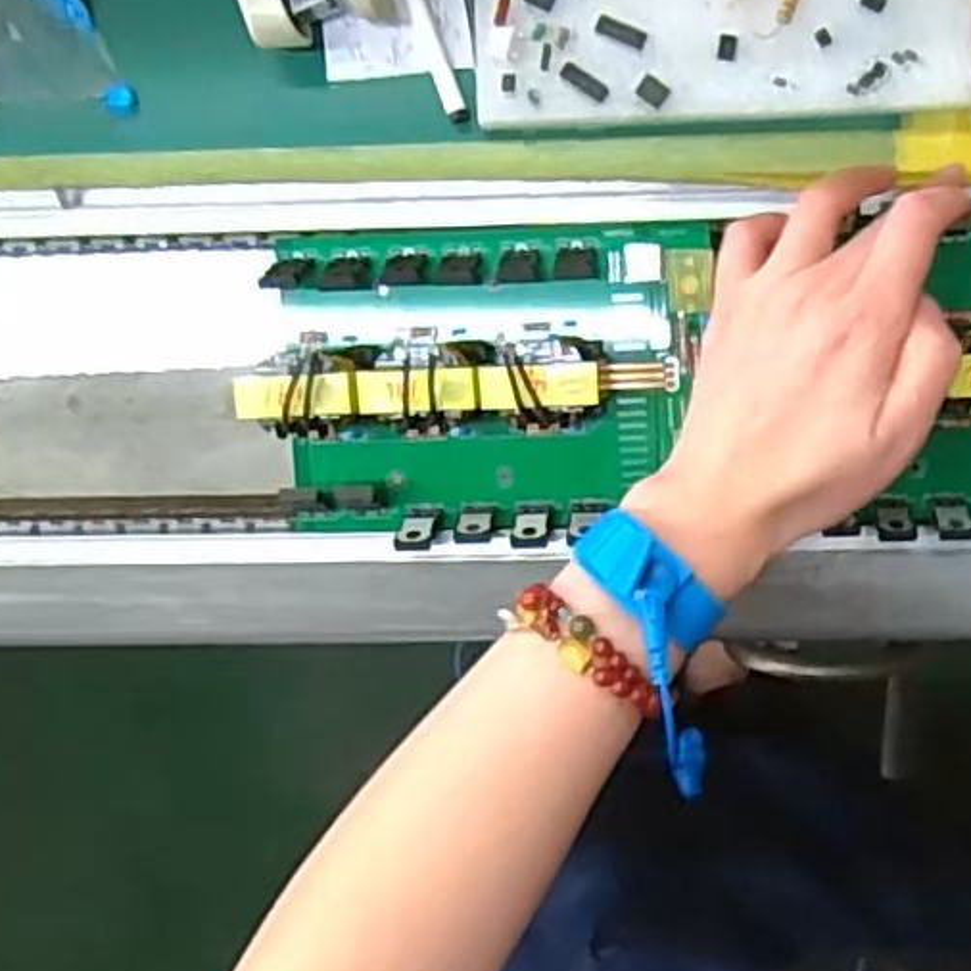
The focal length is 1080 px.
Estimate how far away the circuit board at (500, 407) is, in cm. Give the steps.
Endpoints: (230, 395), (689, 383)
True size ≈ 18.0 cm
Size in pixels = √((689 - 230)² + (395 - 383)²) = 459 px
Depth = focal length · true size / size in pixels = 1080 · 18.0 / 459 = 42.4 cm
